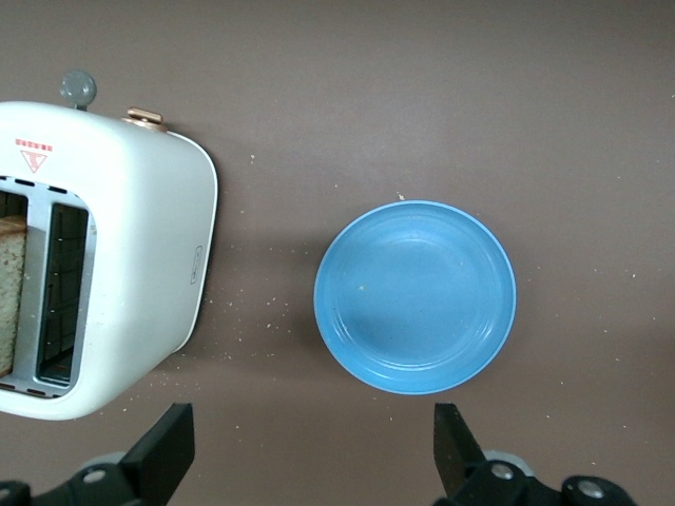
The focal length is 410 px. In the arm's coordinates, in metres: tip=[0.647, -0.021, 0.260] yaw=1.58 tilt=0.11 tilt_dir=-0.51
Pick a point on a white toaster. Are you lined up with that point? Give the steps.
White toaster: pixel (113, 195)
Where the gripper would land: (345, 271)
Gap right in the image: about -0.144 m
Gap up in the image: about 0.085 m
Image right, in the arm's axes = (cos(yaw), sin(yaw)) = (cos(1.58), sin(1.58)) = (-0.009, 1.000)
Image up, in the arm's axes = (-sin(yaw), cos(yaw)) = (-1.000, -0.009)
Move = gap right * image right + gap up * image up = -0.144 * (-0.009, 1.000) + 0.085 * (-1.000, -0.009) = (-0.084, -0.145) m
New position = tip + move = (0.647, -0.021) + (-0.084, -0.145) = (0.563, -0.166) m
Distance to move = sqrt((-0.084)^2 + (-0.145)^2) = 0.168 m
Lined up (within 0.02 m)? 0.168 >= 0.02, so no
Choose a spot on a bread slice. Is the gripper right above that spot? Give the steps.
Bread slice: pixel (13, 226)
Where the gripper would land: (345, 271)
Gap right in the image: about -0.212 m
Gap up in the image: about 0.066 m
Image right, in the arm's axes = (cos(yaw), sin(yaw)) = (cos(1.58), sin(1.58)) = (-0.009, 1.000)
Image up, in the arm's axes = (-sin(yaw), cos(yaw)) = (-1.000, -0.009)
Move = gap right * image right + gap up * image up = -0.212 * (-0.009, 1.000) + 0.066 * (-1.000, -0.009) = (-0.064, -0.213) m
New position = tip + move = (0.647, -0.021) + (-0.064, -0.213) = (0.583, -0.234) m
Distance to move = sqrt((-0.064)^2 + (-0.213)^2) = 0.222 m
Lined up (within 0.02 m)? 0.222 >= 0.02, so no
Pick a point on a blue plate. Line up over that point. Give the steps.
Blue plate: pixel (416, 285)
Where the gripper would land: (345, 271)
Gap right in the image: about 0.072 m
Gap up in the image: about -0.015 m
Image right, in the arm's axes = (cos(yaw), sin(yaw)) = (cos(1.58), sin(1.58)) = (-0.009, 1.000)
Image up, in the arm's axes = (-sin(yaw), cos(yaw)) = (-1.000, -0.009)
Move = gap right * image right + gap up * image up = 0.072 * (-0.009, 1.000) + (-0.015) * (-1.000, -0.009) = (0.014, 0.072) m
New position = tip + move = (0.647, -0.021) + (0.014, 0.072) = (0.661, 0.051) m
Distance to move = sqrt(0.014^2 + 0.072^2) = 0.073 m
Already lined up (within 0.02 m)? 0.073 >= 0.02, so no
